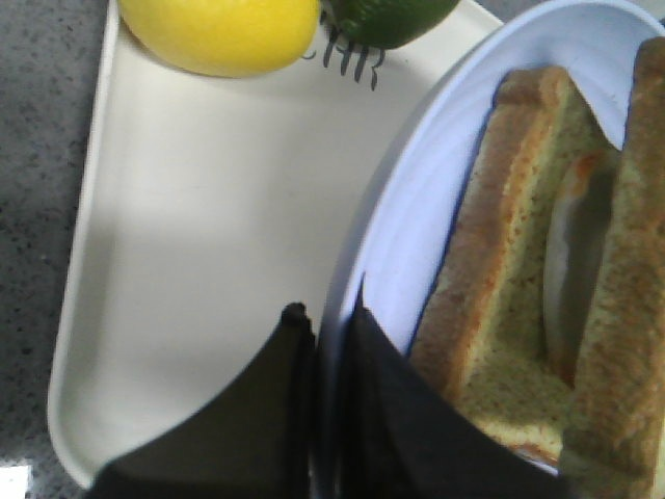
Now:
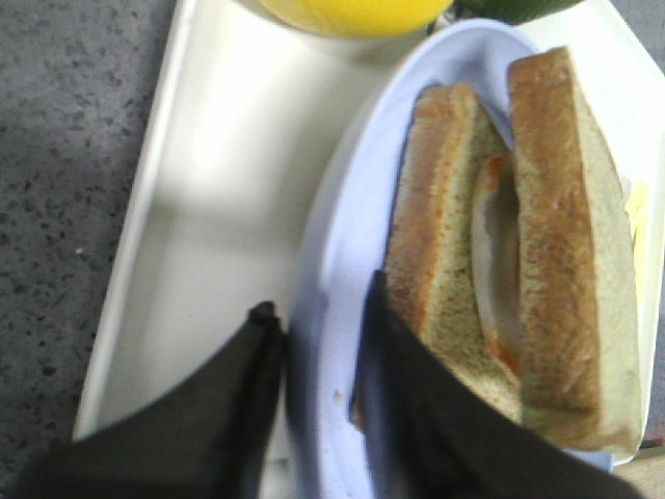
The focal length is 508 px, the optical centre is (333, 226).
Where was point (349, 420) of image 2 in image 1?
hidden
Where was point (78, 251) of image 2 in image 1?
[42, 257]
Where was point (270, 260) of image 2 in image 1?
[206, 256]
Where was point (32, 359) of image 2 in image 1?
[13, 342]
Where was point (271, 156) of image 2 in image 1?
[196, 173]
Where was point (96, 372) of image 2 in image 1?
[62, 345]
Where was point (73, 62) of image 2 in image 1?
[25, 118]
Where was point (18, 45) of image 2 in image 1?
out of view
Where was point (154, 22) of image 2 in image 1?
[86, 82]
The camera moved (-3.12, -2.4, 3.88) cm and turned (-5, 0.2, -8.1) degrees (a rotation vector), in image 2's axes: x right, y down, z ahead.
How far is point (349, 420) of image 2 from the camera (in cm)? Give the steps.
Match in image 1: hidden, so can't triangulate
Depth ~ 14.1 cm
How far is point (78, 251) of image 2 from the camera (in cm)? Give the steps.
Match in image 1: (42, 257)
Lens distortion: small
With the camera's turn undone = (42, 257) rotated by (5, -0.2, 8.1) degrees = (41, 171)
Shift in y = 171 - 251 = -80 px
Pixels from centre = 171 - 226 = -55 px
Depth = (focal length * move down - pixels from centre * move ahead) / shift = (508 * (-2.4) - (-55) * 3.88) / (-80) = (-1219.2 - (-213.4)) / (-80) = -1005.8 / (-80) = 12.6 cm
